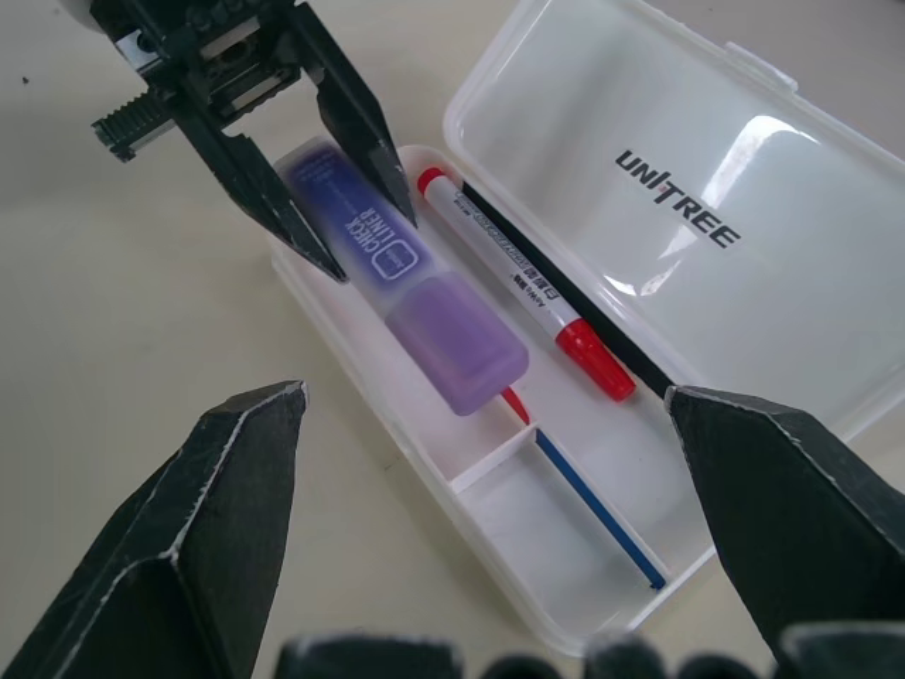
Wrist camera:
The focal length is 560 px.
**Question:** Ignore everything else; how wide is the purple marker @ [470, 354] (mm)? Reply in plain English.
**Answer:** The purple marker @ [470, 354]: about 24 mm.

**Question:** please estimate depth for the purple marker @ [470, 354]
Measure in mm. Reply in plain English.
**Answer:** About 148 mm.

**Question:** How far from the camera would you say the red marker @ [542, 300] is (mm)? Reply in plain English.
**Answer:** That's 210 mm.

